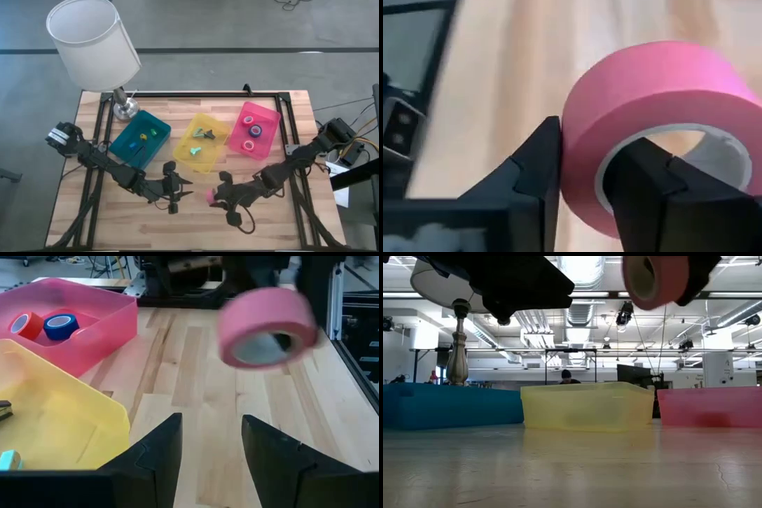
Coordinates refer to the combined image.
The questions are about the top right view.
For a student exercise: find the displacement, in the gripper frame, from the fingertips to the pink tape at pixel [674, 116].

Right 1.9 cm, up 1.9 cm, back 2.4 cm

